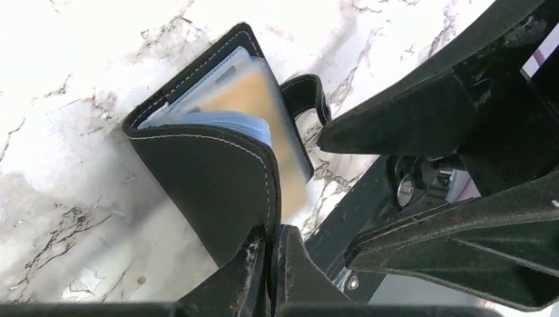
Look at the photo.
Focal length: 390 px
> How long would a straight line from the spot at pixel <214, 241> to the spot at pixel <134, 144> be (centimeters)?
About 5.6 cm, straight-line.
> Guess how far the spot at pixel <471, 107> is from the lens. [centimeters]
Maybe 17.0 cm.
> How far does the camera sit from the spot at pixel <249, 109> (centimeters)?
19.5 cm, roughly.
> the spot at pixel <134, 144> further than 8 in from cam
No.
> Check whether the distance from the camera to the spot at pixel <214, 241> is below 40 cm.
Yes.
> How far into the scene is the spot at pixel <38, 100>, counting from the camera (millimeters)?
About 137 mm.
